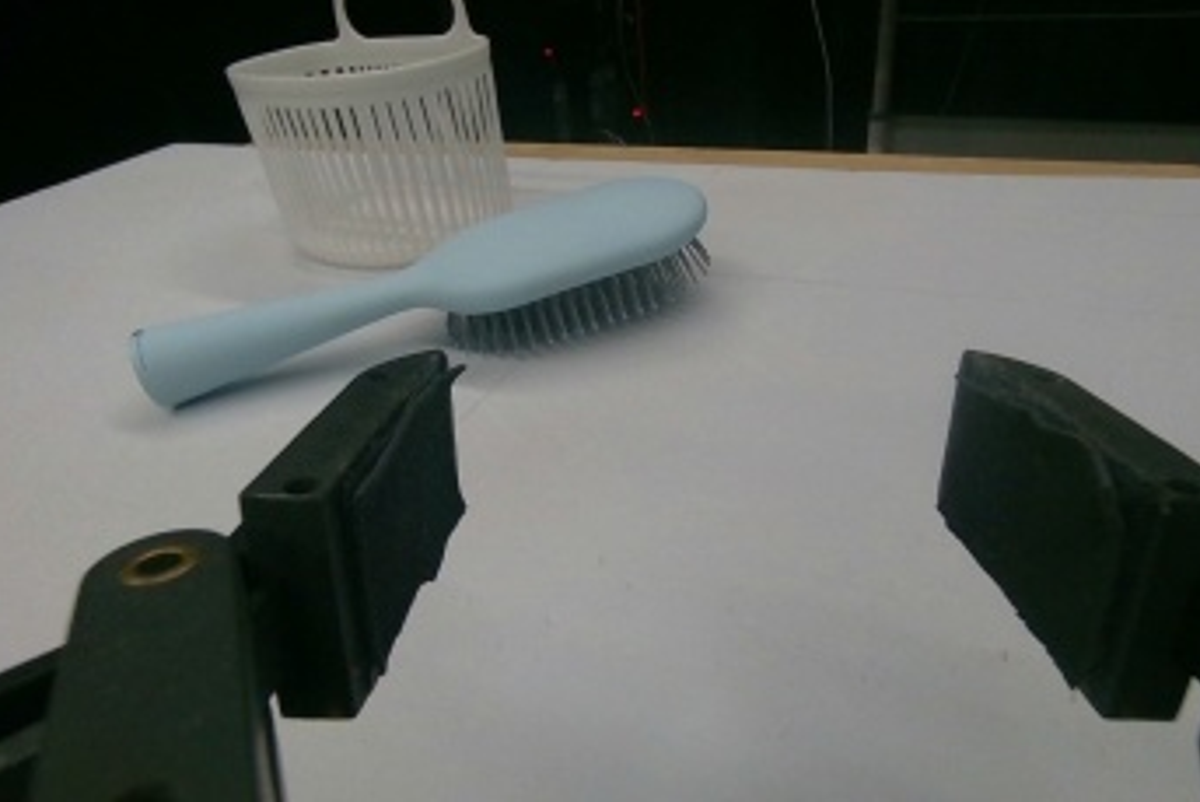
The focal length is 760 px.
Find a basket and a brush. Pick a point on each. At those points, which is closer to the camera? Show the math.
Basket: pixel (369, 110), depth: about 33.2 cm
Brush: pixel (565, 267), depth: about 27.6 cm
Depths: 27.6 < 33.2
Closer to the camera: brush
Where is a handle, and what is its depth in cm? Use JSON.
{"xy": [463, 29], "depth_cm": 37.9}
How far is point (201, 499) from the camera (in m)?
0.24
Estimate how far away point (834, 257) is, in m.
0.34
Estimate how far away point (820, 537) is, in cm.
20.0
